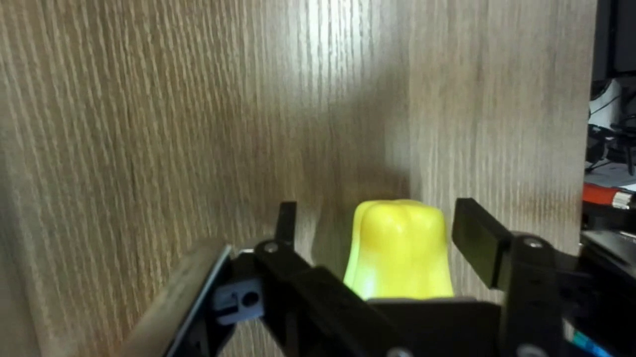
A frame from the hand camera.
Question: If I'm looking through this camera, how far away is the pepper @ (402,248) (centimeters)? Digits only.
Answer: 15.4

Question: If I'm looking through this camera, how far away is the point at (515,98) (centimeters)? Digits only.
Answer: 19.8

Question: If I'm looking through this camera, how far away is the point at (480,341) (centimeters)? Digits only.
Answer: 8.3

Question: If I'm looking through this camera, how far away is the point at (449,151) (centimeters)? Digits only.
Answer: 19.4

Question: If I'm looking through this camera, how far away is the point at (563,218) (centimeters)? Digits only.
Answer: 21.7

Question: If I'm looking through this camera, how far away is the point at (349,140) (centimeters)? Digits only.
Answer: 18.0

